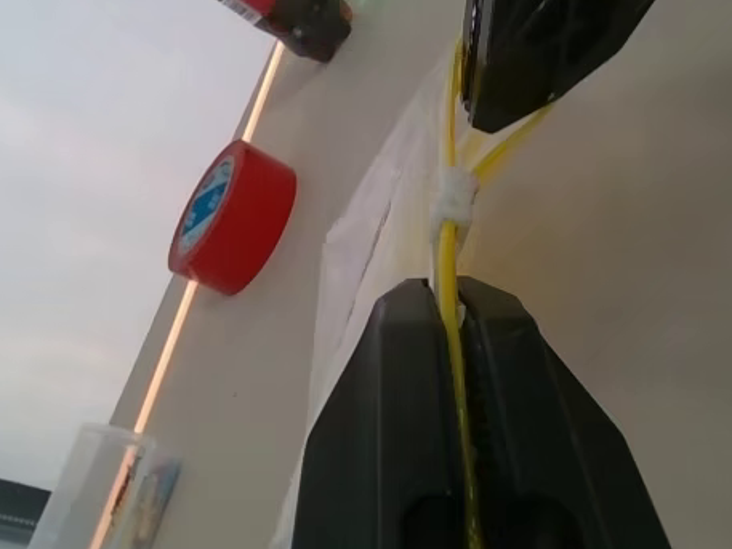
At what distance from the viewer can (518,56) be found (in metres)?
0.10

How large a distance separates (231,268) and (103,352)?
1.298 feet

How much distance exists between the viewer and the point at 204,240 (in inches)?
16.48

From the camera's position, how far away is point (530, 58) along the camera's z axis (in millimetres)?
96

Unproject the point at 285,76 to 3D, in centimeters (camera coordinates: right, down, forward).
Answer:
(-7.9, -20.0, 62.8)

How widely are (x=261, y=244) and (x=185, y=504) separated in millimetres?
167

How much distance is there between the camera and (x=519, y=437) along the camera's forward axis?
62 mm

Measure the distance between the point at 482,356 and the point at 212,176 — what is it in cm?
43.1

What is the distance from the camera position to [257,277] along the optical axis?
43.8 cm

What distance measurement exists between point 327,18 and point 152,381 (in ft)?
1.07

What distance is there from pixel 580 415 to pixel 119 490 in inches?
14.82

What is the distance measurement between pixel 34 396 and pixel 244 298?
1.369 feet

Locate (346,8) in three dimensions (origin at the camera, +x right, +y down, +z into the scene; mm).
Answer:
(-15, -213, 497)

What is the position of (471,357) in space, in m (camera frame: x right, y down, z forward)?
(0.012, 0.010, 0.074)

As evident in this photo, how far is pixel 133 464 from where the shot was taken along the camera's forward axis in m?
0.39

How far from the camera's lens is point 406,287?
0.08 metres

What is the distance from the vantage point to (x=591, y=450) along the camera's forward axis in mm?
63

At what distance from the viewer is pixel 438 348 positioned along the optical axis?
7.2 cm
